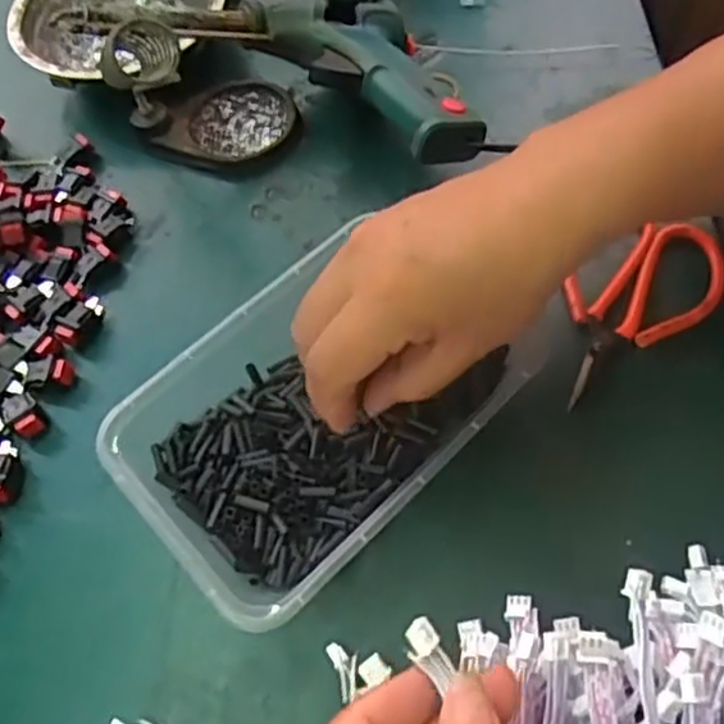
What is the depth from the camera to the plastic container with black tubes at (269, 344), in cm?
32.3
